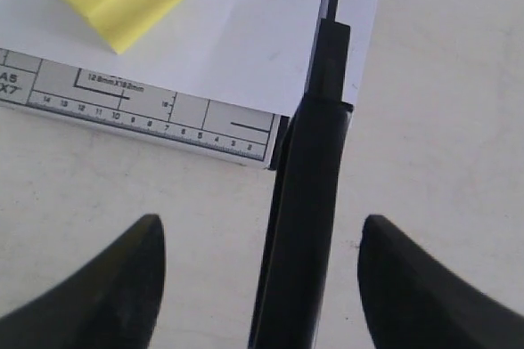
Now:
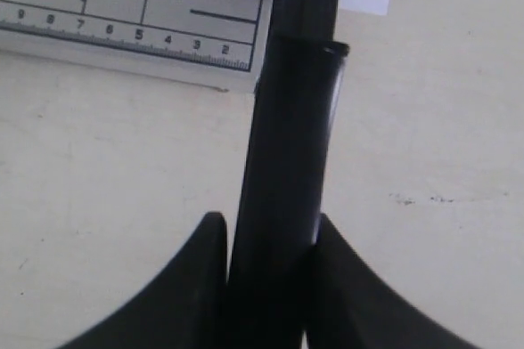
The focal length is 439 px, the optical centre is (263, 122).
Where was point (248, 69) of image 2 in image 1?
[262, 160]
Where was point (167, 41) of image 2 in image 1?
[216, 140]
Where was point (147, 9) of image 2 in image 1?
[206, 121]
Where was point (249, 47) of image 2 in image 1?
[264, 146]
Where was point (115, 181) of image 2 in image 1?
[170, 220]
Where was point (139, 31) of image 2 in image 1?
[200, 133]
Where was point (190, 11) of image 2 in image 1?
[231, 123]
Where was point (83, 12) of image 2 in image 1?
[169, 121]
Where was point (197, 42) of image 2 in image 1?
[233, 141]
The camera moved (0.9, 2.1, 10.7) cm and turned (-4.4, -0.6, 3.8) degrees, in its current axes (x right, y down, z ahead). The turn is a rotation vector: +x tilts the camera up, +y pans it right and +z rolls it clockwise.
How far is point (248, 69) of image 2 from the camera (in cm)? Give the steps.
Same point in image 1: (262, 160)
Lens distortion: small
Without the rotation = (262, 160) rotated by (4.4, 0.6, -3.8) degrees = (268, 126)
Shift in y = 126 - 69 = 57 px
Pixels from centre = 126 - 122 = 4 px
Depth = (focal length × move down - pixels from centre × move ahead) / shift = (439 × 2.1 - 4 × 10.7) / 57 = (921.9 - 42.8) / 57 = 879.1 / 57 = 15.4 cm
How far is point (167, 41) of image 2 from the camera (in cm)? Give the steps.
Same point in image 1: (216, 140)
Lens distortion: small
Without the rotation = (216, 140) rotated by (4.4, 0.6, -3.8) degrees = (221, 109)
Shift in y = 109 - 41 = 68 px
Pixels from centre = 109 - 122 = -13 px
Depth = (focal length × move down - pixels from centre × move ahead) / shift = (439 × 2.1 - (-13) × 10.7) / 68 = (921.9 - (-139.1)) / 68 = 1061 / 68 = 15.6 cm
